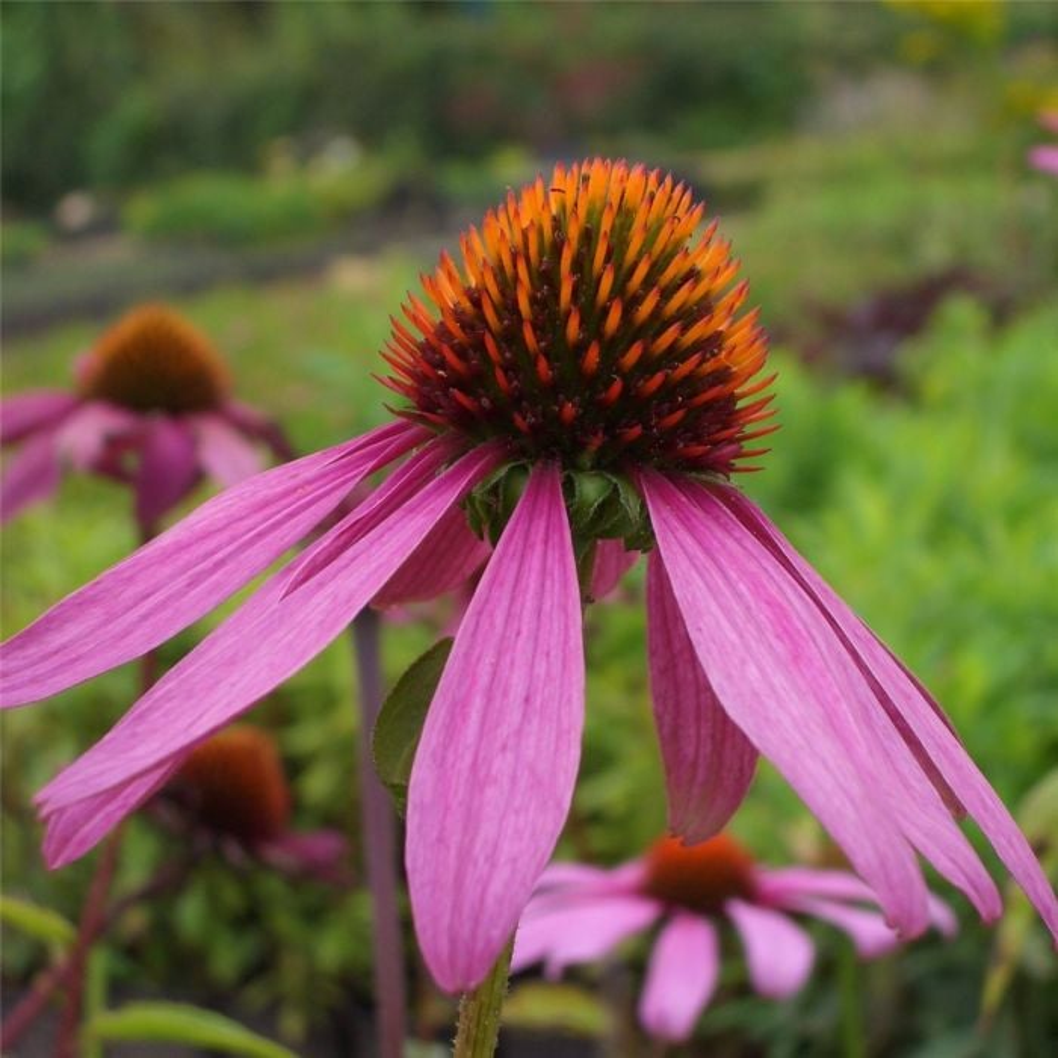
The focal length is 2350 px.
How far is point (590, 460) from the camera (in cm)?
24.6
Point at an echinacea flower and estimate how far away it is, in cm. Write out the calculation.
Location: (699, 922)
Endpoints: (520, 925), (952, 916)
Size in pixels = √((952 − 520)² + (925 − 916)²) = 432 px
Real size ≈ 7.5 cm
Distance = focal length × real size / size in pixels = 2350 × 7.5 / 432 = 40.8 cm
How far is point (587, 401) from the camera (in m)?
0.254
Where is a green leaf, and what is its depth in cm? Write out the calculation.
Location: (407, 720)
Endpoints: (398, 810), (442, 640)
Size in pixels = √((442 − 398)² + (810 − 640)²) = 176 px
Real size ≈ 1.7 cm
Distance = focal length × real size / size in pixels = 2350 × 1.7 / 176 = 22.7 cm
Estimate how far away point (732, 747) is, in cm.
24.2
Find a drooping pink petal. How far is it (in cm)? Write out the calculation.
Location: (498, 747)
Endpoints: (448, 987), (556, 470)
Size in pixels = √((556 − 448)² + (987 − 470)²) = 528 px
Real size ≈ 4.6 cm
Distance = focal length × real size / size in pixels = 2350 × 4.6 / 528 = 20.5 cm
